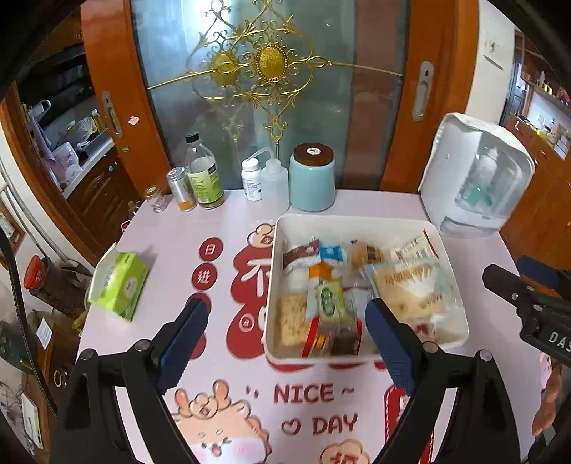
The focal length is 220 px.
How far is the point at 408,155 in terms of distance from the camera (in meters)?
0.482

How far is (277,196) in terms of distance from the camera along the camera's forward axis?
47.6 centimetres

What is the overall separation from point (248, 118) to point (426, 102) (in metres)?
0.433

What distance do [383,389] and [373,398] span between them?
2.1 centimetres

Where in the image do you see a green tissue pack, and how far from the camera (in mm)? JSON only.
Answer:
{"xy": [119, 282], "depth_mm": 329}

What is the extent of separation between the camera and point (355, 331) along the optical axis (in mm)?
287

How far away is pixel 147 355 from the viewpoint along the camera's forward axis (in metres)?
0.062

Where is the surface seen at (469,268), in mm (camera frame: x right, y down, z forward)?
(449, 65, 387)

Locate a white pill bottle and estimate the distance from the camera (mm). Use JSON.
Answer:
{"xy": [251, 178], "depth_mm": 489}

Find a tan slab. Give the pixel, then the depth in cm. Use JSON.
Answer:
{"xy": [414, 289], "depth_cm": 28.1}

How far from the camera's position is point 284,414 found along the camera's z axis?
25.6 cm

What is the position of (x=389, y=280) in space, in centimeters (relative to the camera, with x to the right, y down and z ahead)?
(16.1, 5.9, 30.2)

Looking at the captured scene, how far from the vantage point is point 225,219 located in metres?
0.509

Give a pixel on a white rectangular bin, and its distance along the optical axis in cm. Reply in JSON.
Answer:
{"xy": [360, 219], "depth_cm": 37.9}

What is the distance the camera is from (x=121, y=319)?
1.136ft

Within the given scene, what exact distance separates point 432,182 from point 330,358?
18.39 inches

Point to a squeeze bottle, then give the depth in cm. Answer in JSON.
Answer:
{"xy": [274, 185], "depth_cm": 45.0}

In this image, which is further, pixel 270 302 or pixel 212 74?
pixel 212 74

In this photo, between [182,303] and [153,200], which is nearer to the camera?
[182,303]

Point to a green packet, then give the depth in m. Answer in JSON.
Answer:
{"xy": [330, 298], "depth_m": 0.313}

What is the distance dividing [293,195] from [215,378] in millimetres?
403

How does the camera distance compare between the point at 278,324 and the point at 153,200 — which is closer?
the point at 278,324

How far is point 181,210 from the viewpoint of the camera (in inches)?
21.04
